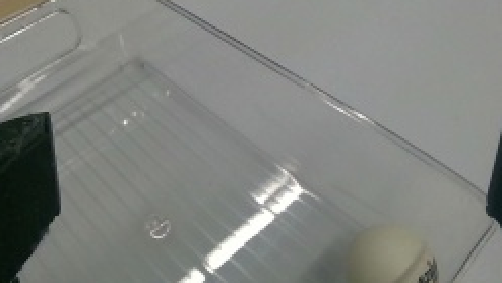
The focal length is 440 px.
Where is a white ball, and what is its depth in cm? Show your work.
Location: (391, 257)
Edges: (346, 272), (435, 272)
Size in the image = 435 - 346 = 89 px
Real size ≈ 3.7 cm
Distance = focal length * real size / size in the image = 440 * 3.7 / 89 = 18.3 cm
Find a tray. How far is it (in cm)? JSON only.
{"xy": [228, 174], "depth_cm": 27.1}
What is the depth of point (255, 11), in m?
0.384
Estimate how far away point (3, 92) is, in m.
0.338
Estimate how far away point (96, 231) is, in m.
0.252
